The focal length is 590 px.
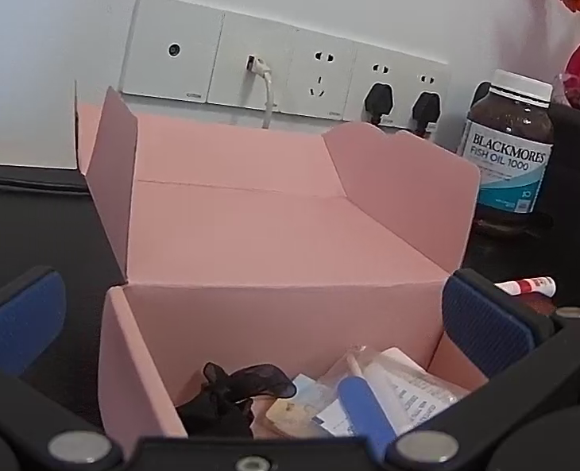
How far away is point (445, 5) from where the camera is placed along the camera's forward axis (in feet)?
2.24

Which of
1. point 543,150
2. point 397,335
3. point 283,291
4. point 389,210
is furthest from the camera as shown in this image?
point 543,150

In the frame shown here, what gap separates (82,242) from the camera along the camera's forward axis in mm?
366

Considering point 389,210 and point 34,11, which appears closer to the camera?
point 389,210

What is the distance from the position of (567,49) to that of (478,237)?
51.6 centimetres

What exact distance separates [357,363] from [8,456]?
0.692ft

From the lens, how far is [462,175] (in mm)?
297

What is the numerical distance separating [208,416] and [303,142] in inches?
8.85

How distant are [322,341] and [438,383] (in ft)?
0.19

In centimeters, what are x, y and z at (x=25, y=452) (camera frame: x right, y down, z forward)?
(-3.0, 2.7, 6.2)

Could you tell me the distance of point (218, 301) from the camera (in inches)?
8.98

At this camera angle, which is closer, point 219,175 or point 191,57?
point 219,175

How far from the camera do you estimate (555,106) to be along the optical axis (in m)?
0.63

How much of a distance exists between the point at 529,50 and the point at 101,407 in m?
0.82

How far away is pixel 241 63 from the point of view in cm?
54.8

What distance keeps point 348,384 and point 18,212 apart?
261 millimetres

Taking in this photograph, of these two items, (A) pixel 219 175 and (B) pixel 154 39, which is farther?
(B) pixel 154 39

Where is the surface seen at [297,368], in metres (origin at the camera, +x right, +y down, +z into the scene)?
(0.004, 0.060, 0.261)

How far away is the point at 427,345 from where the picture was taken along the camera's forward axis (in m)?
0.30

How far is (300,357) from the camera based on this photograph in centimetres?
26.0

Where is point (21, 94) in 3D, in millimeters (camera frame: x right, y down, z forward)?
(-222, -112, 446)

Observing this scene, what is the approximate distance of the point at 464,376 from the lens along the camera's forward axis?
278 millimetres

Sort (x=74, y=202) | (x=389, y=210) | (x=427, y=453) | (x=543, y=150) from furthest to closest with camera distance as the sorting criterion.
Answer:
(x=543, y=150), (x=74, y=202), (x=389, y=210), (x=427, y=453)
